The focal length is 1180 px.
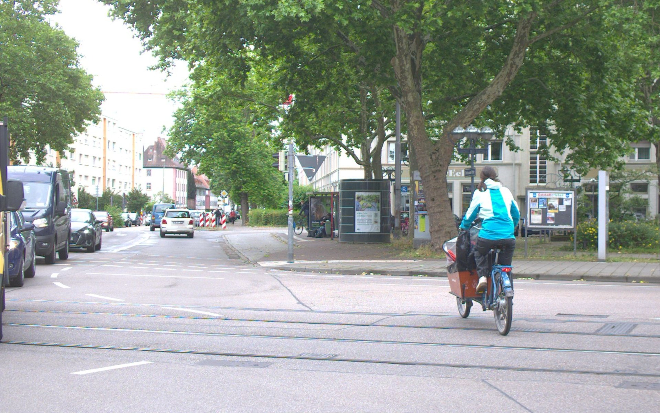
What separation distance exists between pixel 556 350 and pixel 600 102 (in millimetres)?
32605

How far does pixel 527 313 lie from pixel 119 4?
69.4 ft

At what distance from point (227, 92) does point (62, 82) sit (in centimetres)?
1653

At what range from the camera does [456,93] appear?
51.8 metres

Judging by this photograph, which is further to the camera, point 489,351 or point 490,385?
point 489,351

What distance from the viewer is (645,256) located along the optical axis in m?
31.3

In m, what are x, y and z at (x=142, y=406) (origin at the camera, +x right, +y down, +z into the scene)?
(-1.30, 1.42, 8.25)

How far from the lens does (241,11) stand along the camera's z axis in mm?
36913

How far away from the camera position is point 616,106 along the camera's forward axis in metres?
41.7

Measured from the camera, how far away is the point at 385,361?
34.1 ft

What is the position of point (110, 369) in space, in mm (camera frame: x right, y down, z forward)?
(-1829, 1392, 9894)

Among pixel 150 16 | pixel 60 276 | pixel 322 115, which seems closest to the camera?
pixel 60 276

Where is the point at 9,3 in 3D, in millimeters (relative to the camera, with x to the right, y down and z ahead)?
(-20014, -12367, 74029)

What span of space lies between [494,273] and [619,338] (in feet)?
4.77

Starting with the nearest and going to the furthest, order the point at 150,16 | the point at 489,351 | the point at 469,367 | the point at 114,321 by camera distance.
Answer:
1. the point at 469,367
2. the point at 489,351
3. the point at 114,321
4. the point at 150,16

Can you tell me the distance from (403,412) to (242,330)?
4999mm

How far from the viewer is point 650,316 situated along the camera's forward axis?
14788 mm

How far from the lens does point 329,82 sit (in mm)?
56923

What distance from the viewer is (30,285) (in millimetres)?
19279

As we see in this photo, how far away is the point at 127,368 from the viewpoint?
9.91 m

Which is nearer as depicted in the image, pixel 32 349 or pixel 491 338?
pixel 32 349

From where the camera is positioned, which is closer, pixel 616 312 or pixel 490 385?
pixel 490 385

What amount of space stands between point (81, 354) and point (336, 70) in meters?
43.9
